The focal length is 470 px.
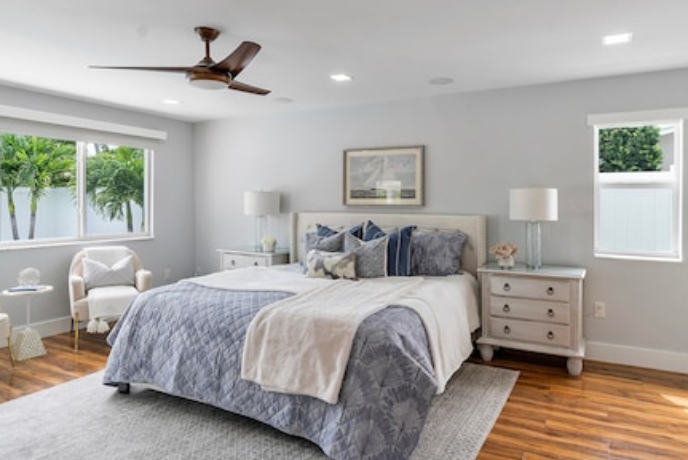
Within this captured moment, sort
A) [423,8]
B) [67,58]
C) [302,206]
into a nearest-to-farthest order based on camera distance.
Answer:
[423,8] < [67,58] < [302,206]

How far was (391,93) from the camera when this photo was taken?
4.42 metres

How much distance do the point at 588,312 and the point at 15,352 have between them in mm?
4777

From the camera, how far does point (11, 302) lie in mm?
4748

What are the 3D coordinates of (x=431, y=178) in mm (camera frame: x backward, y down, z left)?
(-4533, -519, -882)

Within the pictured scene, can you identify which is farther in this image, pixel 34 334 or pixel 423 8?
pixel 34 334

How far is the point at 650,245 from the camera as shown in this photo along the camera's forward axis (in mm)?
3606

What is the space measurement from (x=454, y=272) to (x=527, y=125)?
1469 millimetres

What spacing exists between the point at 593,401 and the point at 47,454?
3242mm

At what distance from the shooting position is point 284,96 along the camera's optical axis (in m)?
4.64

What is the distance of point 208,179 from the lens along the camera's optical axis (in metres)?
6.18

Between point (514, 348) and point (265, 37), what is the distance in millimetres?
3087

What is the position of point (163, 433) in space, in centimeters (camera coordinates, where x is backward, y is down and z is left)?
(-284, 116, 101)

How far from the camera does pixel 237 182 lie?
5.91 meters

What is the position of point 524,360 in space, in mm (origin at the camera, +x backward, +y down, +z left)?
(-3865, 1093, -1533)

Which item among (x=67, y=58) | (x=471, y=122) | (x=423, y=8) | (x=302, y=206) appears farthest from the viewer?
(x=302, y=206)

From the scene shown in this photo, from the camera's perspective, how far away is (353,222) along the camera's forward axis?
4.92 meters

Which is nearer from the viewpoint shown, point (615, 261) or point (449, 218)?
point (615, 261)

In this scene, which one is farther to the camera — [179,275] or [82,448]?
[179,275]

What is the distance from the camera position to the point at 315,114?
17.3 feet

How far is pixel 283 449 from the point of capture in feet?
8.57

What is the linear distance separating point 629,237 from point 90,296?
4822 millimetres

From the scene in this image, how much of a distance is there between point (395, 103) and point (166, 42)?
2.33 metres
